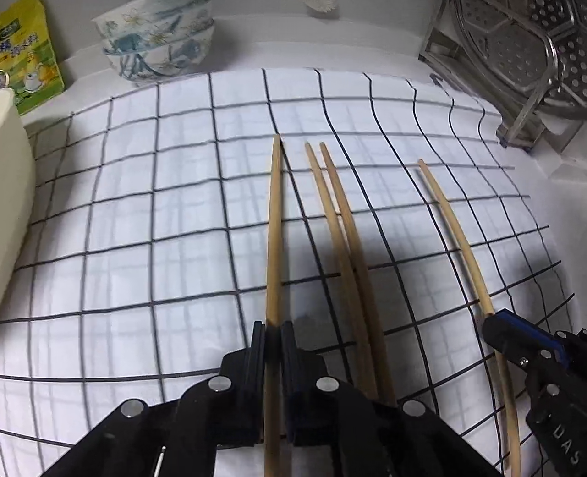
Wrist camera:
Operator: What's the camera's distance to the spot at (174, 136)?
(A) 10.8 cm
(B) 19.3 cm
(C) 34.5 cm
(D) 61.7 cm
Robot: (B)
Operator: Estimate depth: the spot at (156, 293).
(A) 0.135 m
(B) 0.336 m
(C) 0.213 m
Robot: (A)
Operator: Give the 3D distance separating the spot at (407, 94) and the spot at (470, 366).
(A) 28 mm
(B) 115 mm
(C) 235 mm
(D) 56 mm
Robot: (C)
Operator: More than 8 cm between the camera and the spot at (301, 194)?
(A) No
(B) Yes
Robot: (B)
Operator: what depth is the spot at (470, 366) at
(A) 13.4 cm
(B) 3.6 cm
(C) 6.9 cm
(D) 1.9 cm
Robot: (A)
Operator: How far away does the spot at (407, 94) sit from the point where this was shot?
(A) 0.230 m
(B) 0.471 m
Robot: (A)
